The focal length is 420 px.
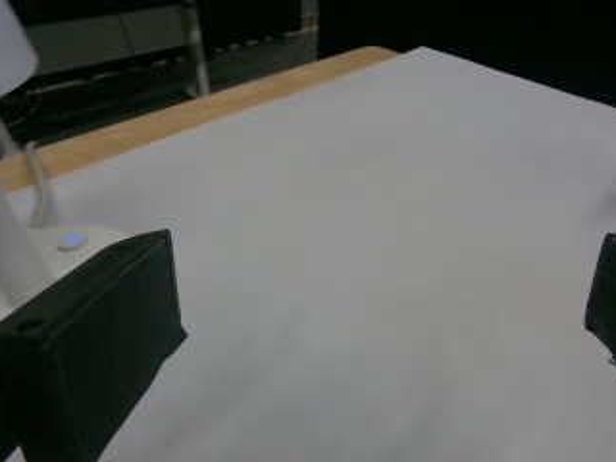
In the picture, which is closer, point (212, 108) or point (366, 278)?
point (366, 278)

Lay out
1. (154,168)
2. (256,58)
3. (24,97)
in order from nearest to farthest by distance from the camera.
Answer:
(154,168), (24,97), (256,58)

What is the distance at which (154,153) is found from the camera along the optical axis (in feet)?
1.282

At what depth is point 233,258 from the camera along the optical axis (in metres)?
0.290

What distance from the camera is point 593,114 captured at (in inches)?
18.20

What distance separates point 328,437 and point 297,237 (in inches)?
5.64

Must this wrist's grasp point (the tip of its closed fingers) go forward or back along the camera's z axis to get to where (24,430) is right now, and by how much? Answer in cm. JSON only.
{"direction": "back", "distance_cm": 4.8}

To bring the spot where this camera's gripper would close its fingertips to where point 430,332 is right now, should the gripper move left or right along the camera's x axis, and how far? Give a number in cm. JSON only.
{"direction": "right", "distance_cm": 5.4}

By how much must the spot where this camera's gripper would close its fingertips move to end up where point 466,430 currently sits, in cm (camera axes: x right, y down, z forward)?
(5.9, 9.1, 8.8)

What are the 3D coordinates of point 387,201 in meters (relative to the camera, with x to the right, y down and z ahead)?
(0.066, -0.024, 0.339)

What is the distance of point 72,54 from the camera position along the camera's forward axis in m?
1.465

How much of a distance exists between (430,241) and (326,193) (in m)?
0.095

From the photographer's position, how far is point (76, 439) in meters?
0.065

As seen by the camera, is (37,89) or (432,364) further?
(37,89)

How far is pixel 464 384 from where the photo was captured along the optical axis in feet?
0.716

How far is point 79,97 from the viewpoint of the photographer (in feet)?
6.004

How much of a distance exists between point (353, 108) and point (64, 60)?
1388mm

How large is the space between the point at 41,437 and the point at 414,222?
0.936ft

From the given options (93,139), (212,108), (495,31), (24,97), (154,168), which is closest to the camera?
(154,168)

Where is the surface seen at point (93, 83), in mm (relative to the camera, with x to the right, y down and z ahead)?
(-934, -645, 1902)

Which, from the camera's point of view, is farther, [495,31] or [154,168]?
[495,31]

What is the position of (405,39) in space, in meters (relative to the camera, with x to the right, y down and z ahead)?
(0.259, -0.509, 1.089)

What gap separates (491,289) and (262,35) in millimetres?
2304

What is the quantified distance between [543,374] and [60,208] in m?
0.350

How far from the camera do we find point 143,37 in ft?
5.173

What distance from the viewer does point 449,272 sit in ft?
0.919

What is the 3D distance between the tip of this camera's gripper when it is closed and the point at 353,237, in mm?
194
